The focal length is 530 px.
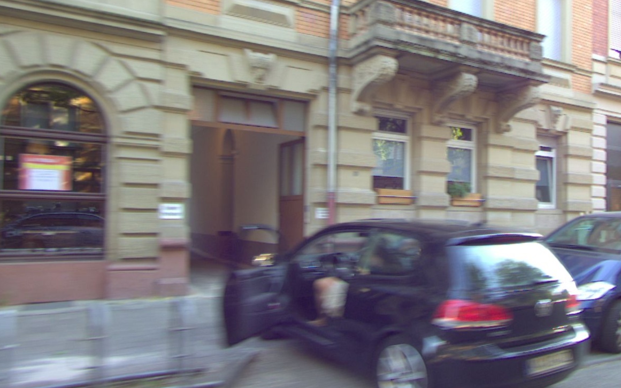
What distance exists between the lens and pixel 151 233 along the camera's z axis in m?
8.70

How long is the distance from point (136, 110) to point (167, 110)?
49cm

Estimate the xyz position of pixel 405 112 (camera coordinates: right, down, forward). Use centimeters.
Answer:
(203, -167, 1112)

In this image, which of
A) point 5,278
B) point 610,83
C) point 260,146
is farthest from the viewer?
point 610,83

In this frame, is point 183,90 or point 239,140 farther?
point 239,140

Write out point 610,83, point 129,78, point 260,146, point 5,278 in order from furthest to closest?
1. point 610,83
2. point 260,146
3. point 129,78
4. point 5,278

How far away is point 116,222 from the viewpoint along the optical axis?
27.8ft

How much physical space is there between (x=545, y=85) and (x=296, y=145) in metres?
6.69

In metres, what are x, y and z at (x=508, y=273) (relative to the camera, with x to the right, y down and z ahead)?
(1.77, 0.68, 4.55)

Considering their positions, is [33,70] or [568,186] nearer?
[33,70]

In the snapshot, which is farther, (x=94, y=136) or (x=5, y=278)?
(x=94, y=136)

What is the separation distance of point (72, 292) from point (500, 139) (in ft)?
29.8

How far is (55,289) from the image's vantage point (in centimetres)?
819

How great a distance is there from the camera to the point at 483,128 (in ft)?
38.6

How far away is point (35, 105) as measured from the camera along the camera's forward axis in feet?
29.8

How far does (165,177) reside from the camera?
881cm

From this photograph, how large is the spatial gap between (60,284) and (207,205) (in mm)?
8453

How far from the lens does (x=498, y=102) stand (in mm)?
11586

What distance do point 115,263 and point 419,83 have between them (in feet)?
21.7

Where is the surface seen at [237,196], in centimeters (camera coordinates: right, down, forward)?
(-187, 7, 1400)

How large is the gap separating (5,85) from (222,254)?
7.78m

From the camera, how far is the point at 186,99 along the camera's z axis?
8.92m

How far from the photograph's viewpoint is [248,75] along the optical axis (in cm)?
936
